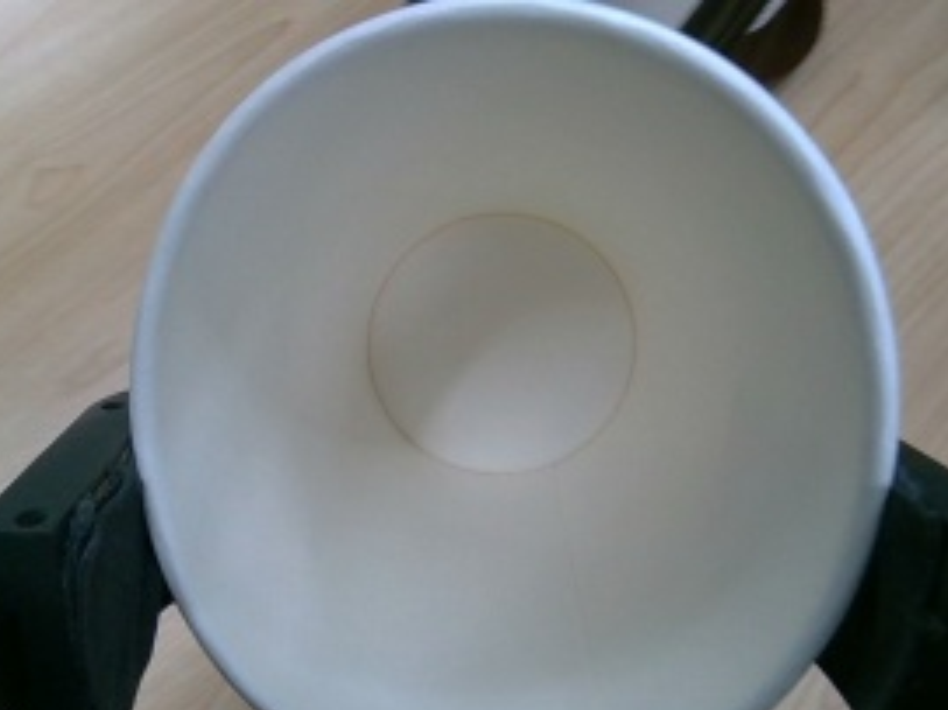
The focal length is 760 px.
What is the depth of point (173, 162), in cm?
24.8
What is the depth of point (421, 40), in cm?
7.6
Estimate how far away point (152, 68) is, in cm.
25.6
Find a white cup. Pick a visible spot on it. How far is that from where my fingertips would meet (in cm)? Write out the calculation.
Where the fingertips would meet: at (449, 433), depth ≈ 11.2 cm
White cup: at (519, 344), depth ≈ 12.7 cm
Forward = object depth - fingertip depth = 12.7 - 11.2 = 1.5 cm
Right of the fingertips ≈ 1.3 cm
Down from the fingertips ≈ -1.5 cm
Distance = sqrt(forward^2 + right^2 + down^2) = sqrt(1.5^2 + 1.3^2 + (-1.5)^2) = 2.5 cm
